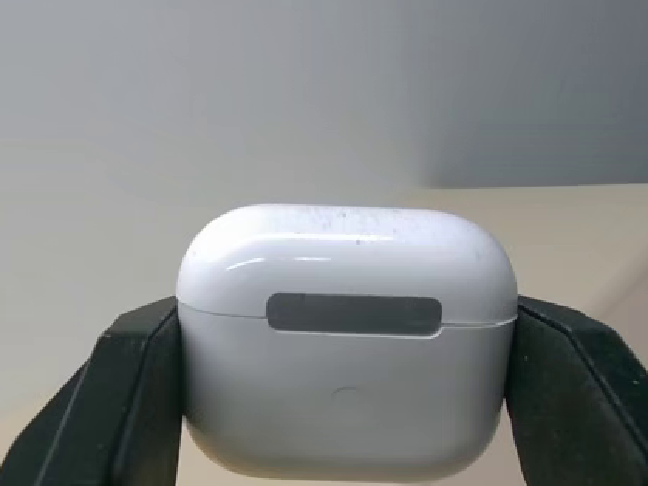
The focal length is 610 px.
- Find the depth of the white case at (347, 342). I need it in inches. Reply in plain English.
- The distance between the lens and the white case at (347, 342) is 3.3 in.
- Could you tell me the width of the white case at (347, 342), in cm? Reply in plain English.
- The white case at (347, 342) has a width of 4.7 cm.
